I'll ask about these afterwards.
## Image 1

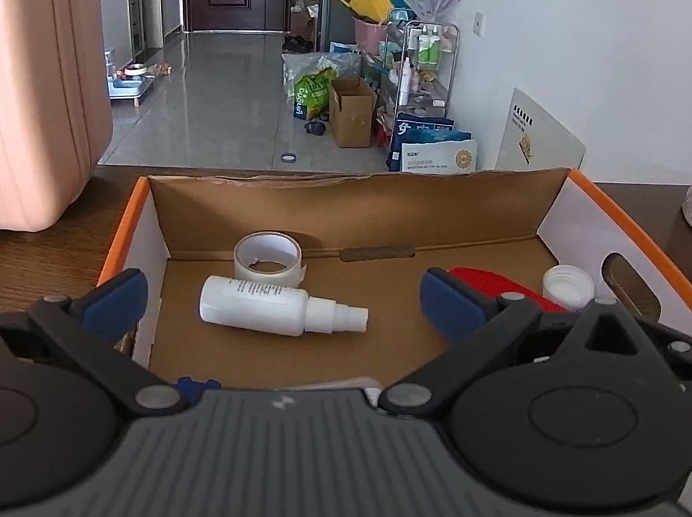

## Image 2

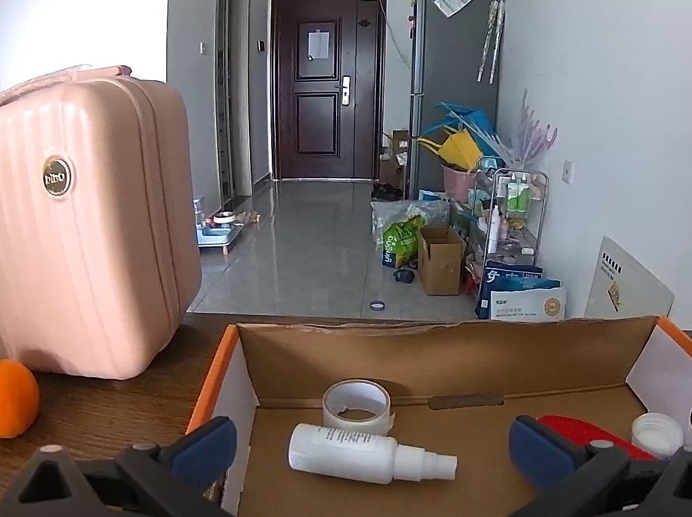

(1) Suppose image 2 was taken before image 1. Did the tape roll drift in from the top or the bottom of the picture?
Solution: the bottom
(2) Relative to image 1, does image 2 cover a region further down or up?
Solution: up
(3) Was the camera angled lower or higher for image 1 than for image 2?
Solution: lower
